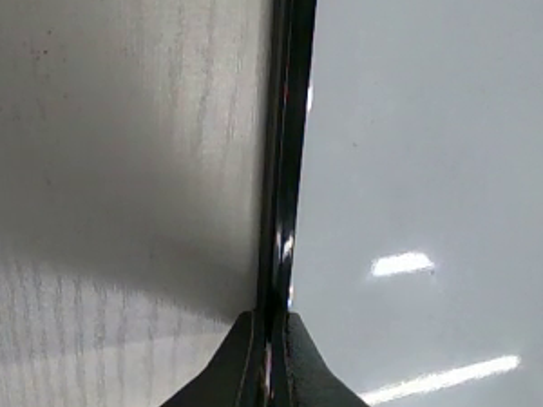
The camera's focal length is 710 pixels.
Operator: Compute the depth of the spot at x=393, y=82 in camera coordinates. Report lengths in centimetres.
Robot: 13.2cm
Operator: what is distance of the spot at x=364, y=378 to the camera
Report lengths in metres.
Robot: 0.179m
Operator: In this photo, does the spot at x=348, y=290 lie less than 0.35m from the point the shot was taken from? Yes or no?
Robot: yes
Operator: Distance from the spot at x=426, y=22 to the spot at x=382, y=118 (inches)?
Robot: 0.7in
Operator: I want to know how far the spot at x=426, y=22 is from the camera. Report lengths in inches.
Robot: 5.1in
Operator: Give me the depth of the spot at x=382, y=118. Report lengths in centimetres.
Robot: 13.6cm
